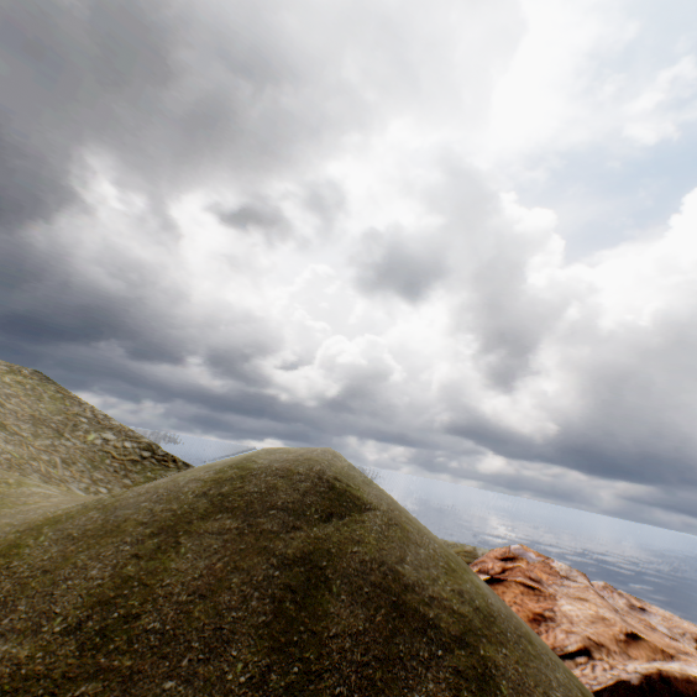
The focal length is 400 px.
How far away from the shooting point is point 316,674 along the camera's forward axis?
19.2 ft

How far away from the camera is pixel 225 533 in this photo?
8.15 metres

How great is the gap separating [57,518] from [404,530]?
7.82 m

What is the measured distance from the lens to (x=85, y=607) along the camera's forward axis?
6.53 meters

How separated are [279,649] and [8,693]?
137 inches

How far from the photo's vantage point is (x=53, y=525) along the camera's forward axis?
863 cm

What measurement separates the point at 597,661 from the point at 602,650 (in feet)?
2.29

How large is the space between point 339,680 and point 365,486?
529cm

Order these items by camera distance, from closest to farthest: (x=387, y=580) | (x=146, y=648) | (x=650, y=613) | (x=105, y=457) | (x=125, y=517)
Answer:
(x=146, y=648)
(x=387, y=580)
(x=125, y=517)
(x=105, y=457)
(x=650, y=613)

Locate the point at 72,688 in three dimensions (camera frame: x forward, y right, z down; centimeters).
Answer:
(541, -365, 453)

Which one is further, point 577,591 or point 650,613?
point 650,613

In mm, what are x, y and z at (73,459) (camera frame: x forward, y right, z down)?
(28374, -19304, 7873)

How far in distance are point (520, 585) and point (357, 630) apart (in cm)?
1504

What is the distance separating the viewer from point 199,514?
8682 mm

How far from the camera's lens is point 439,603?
24.7 feet

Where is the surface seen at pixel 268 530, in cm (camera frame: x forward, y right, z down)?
(821, -162, 376)

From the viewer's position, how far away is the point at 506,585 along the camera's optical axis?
17607 mm

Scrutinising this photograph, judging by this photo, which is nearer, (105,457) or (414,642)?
(414,642)

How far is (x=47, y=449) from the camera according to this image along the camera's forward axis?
1077 inches

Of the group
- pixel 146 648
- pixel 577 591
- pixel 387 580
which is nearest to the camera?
pixel 146 648

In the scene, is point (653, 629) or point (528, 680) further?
point (653, 629)

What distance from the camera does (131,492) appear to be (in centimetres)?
1011

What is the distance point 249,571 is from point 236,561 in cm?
35
